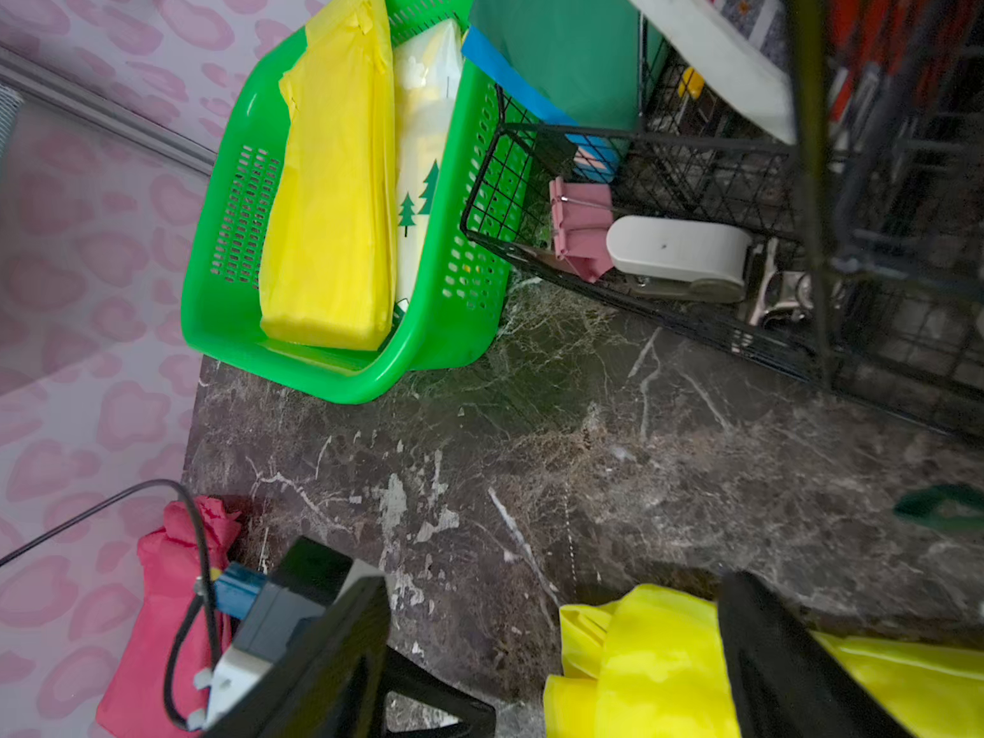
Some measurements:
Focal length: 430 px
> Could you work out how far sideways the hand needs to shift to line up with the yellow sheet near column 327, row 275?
17.1 cm left
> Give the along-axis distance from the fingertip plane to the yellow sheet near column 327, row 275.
about 25.9 cm
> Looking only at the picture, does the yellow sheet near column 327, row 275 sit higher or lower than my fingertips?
higher
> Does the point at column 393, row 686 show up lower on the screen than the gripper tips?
yes
